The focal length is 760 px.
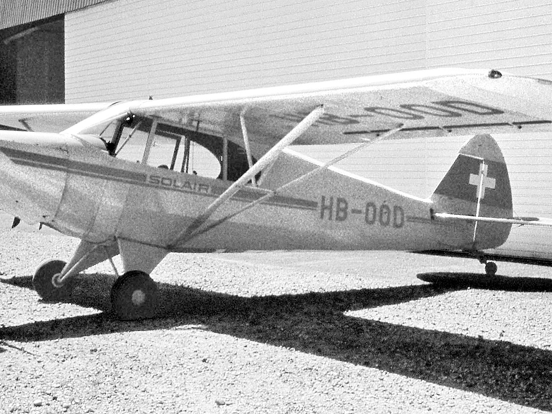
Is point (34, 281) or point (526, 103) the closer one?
point (526, 103)

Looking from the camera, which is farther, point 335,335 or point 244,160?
point 244,160

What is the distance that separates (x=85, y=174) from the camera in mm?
7065

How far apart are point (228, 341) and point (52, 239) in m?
9.46

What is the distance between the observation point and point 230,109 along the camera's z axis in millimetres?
7361

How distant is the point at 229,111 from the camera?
24.5 feet

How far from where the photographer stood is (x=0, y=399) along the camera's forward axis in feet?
14.7

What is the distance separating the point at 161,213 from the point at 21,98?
22.5 metres

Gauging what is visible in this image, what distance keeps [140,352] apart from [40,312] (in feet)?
6.61

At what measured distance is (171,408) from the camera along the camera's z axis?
4.35 meters

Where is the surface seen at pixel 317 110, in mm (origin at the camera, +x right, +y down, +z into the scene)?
(362, -840, 6648)

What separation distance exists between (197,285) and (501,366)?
4.59m

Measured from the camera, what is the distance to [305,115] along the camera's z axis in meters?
7.48

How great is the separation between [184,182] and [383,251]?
263 inches

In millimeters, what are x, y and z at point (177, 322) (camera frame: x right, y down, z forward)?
(-896, 1049, 6912)

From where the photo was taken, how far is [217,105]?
7164 millimetres

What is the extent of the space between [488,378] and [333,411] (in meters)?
1.31

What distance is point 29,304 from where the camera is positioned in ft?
25.4

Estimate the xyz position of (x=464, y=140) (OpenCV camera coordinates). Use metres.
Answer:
(3.26, -1.14, 13.15)

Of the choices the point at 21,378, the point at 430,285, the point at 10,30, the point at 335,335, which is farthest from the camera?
the point at 10,30

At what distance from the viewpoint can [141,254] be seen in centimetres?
739

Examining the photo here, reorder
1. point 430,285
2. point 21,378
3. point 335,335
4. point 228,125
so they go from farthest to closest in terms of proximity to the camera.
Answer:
point 430,285
point 228,125
point 335,335
point 21,378
